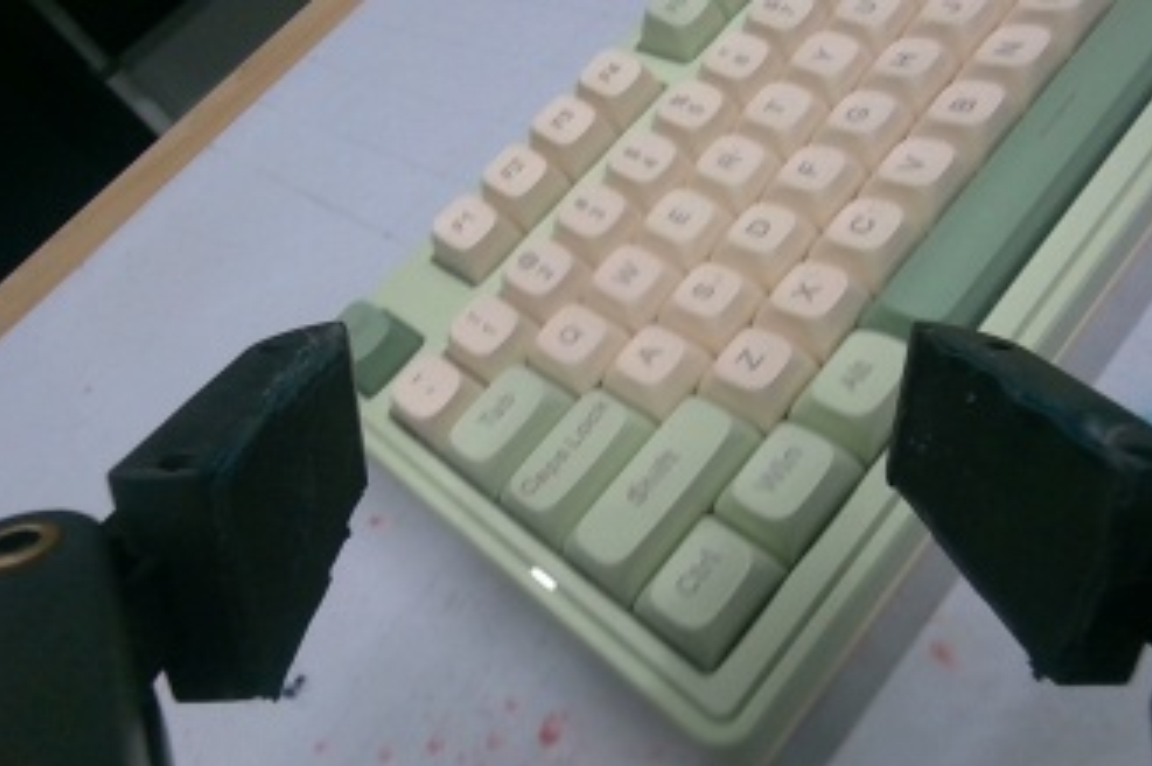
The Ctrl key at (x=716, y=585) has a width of 1.7 cm.
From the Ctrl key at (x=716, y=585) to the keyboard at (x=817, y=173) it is 9.5 cm.
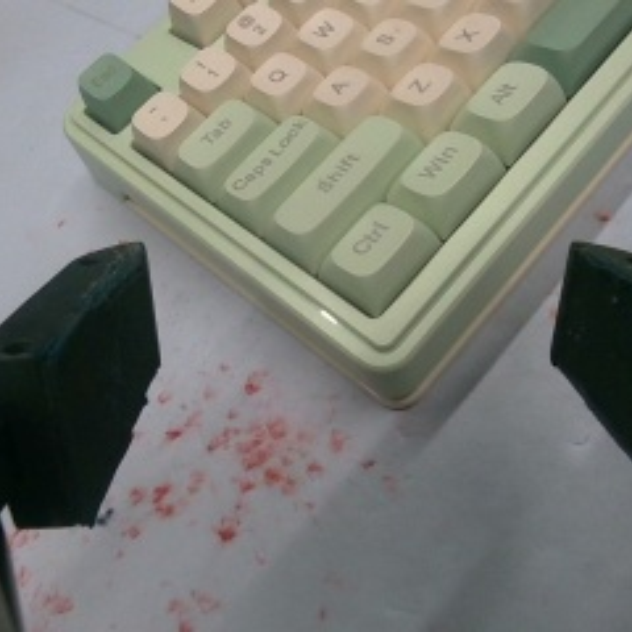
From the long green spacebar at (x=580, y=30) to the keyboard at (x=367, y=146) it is 5.6 cm.
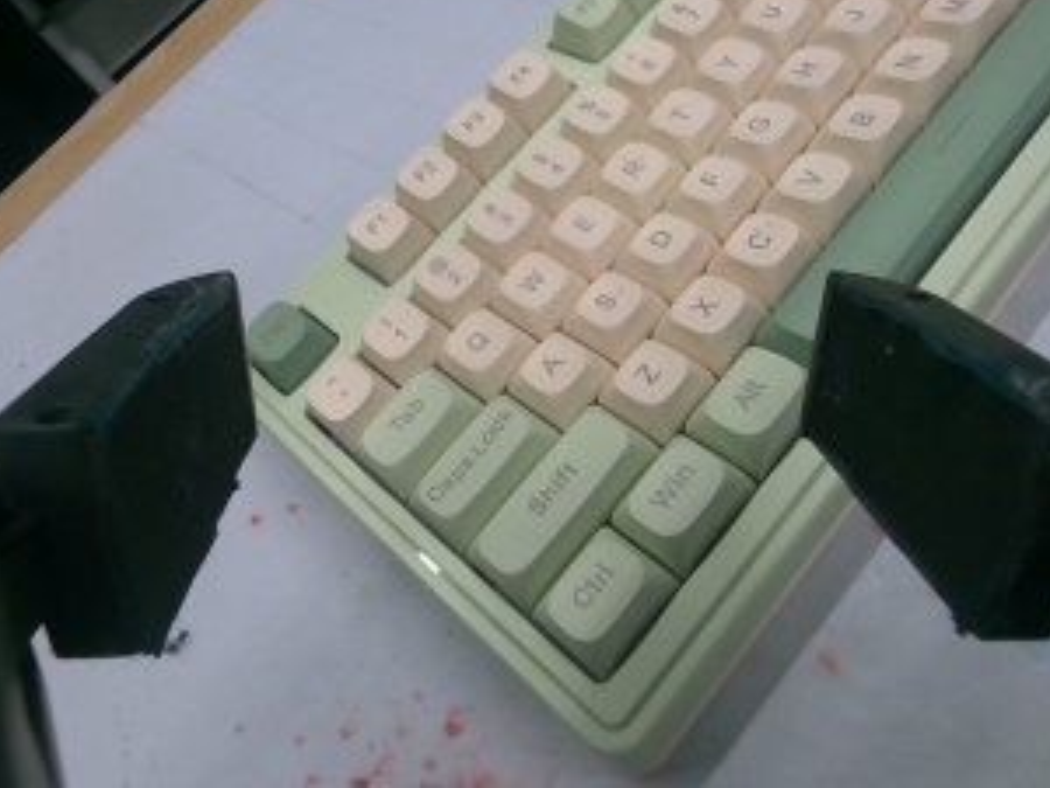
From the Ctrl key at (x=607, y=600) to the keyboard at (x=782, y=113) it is 11.7 cm.
